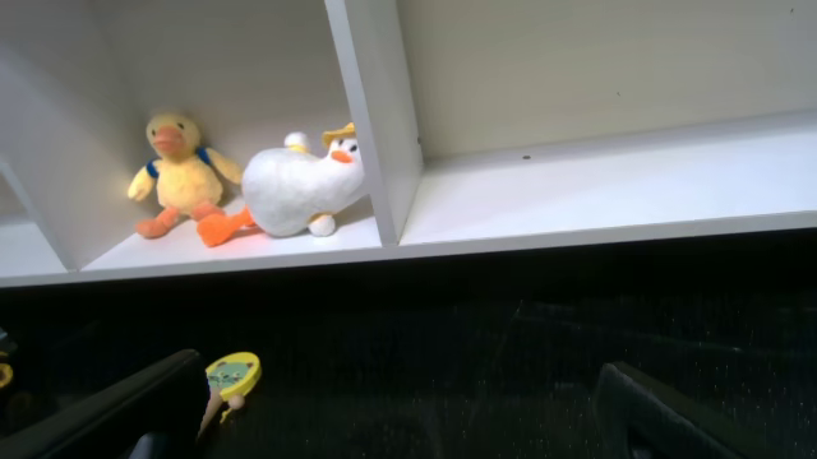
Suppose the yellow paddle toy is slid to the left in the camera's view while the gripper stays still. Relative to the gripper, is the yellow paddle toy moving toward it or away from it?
Away from it
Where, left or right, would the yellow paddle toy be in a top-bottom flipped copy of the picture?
Left
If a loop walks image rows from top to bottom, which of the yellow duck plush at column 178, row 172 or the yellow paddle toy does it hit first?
The yellow duck plush
